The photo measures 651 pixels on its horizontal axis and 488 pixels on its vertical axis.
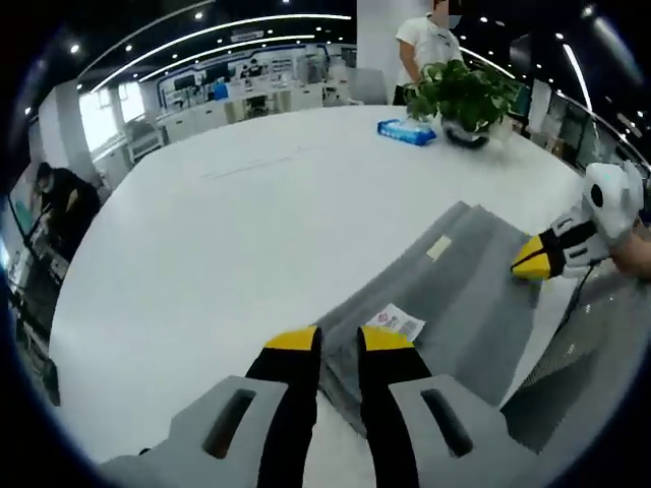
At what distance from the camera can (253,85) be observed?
2.466 meters

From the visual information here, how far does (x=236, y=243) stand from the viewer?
0.274m

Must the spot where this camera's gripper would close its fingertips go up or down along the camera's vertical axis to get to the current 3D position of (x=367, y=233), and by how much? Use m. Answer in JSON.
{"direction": "up", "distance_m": 0.055}

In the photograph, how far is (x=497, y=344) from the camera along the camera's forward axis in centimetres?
14.9

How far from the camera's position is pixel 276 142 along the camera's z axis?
56.7cm

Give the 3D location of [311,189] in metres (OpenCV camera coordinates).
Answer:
(-0.038, -0.081, 0.366)

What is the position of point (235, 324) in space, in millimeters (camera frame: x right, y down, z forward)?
(-99, 89, 189)

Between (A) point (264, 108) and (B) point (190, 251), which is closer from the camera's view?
(B) point (190, 251)

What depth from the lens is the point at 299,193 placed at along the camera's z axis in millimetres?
357

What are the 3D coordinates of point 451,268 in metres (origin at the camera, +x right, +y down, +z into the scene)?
(0.142, 0.039, 0.232)

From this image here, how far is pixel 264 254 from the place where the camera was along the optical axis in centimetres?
25.8

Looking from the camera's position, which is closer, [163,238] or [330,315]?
[330,315]

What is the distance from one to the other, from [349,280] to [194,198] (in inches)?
13.80

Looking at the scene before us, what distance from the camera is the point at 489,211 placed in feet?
1.050

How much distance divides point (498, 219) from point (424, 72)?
1.906ft

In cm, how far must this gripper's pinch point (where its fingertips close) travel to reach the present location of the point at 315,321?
7.9

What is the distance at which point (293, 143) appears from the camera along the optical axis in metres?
0.550

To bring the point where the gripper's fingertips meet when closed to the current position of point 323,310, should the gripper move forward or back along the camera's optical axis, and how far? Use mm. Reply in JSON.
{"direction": "forward", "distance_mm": 80}

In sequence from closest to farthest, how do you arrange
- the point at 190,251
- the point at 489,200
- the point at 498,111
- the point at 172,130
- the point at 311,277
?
the point at 311,277 → the point at 190,251 → the point at 489,200 → the point at 498,111 → the point at 172,130

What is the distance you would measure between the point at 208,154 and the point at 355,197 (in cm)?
51.6

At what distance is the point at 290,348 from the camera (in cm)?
8.4

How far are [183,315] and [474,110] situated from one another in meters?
0.759

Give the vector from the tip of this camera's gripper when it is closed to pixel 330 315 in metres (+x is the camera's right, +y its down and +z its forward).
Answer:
(-0.001, 0.025, 0.072)

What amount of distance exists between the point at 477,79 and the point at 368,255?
0.611m

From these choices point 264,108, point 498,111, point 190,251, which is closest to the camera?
point 190,251

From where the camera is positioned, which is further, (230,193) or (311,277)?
(230,193)

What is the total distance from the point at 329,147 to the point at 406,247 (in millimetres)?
362
